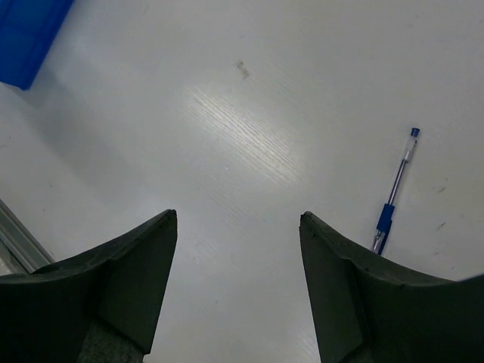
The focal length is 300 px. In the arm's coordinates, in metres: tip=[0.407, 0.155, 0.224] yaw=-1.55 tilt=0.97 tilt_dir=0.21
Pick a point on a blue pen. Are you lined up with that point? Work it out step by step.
Blue pen: pixel (383, 226)
Going straight down, the gripper lands at: (292, 208)
Offset right in the picture ≈ 0.098 m
Offset up in the picture ≈ -0.018 m
Picture right, in the arm's axes = (cos(yaw), sin(yaw)) = (cos(-1.55), sin(-1.55)) = (0.021, -1.000)
Picture up, in the arm's axes = (-sin(yaw), cos(yaw)) = (1.000, 0.021)
Move = offset right · picture right + offset up · picture up = 0.098 · (0.021, -1.000) + (-0.018) · (1.000, 0.021) = (-0.016, -0.098) m
New position = tip + move = (0.407, 0.155) + (-0.016, -0.098) = (0.391, 0.057) m
Length of the move = √((-0.016)² + (-0.098)²) = 0.099 m
Lined up (within 0.02 m)? 0.099 ≥ 0.02, so no
